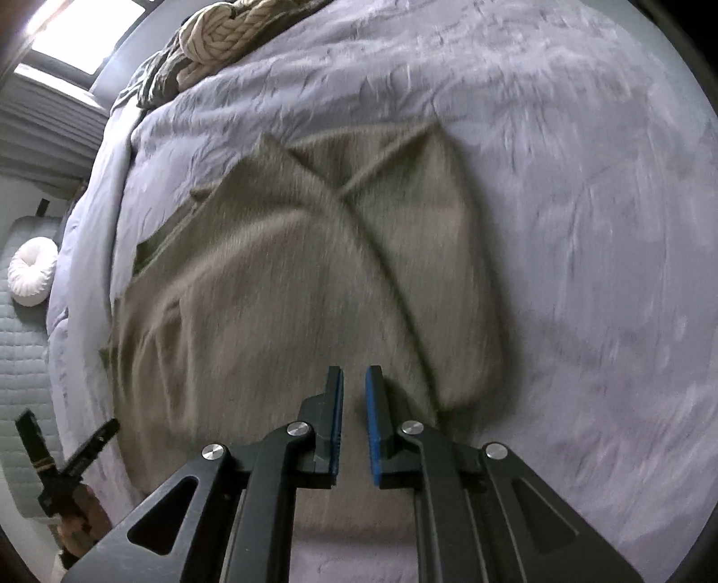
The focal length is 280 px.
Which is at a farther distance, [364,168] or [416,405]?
[364,168]

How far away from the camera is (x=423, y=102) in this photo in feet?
0.45

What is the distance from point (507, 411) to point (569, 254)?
8.0 centimetres

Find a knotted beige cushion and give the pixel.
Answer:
[224, 35]

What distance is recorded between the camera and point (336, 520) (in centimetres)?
12.4

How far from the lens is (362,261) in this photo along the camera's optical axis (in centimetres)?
14.1

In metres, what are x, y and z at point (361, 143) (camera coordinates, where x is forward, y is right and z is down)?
(0.153, 0.006, -0.104)

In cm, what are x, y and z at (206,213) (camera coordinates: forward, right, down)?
(19.7, -12.2, -7.7)

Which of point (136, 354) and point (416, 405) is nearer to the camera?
point (416, 405)

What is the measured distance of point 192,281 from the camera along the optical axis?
0.648ft

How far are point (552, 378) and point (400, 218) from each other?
0.11m

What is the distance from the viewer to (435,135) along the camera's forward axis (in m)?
0.13

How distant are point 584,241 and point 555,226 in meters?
0.02

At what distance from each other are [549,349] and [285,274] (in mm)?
147

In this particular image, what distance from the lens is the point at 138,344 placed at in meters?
0.24

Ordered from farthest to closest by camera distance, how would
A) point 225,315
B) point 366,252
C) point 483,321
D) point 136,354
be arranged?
1. point 136,354
2. point 225,315
3. point 366,252
4. point 483,321

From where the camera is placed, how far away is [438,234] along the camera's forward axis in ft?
0.42

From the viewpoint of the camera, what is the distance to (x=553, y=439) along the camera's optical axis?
0.09 m

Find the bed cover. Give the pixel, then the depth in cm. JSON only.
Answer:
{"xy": [583, 224], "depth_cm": 9.6}
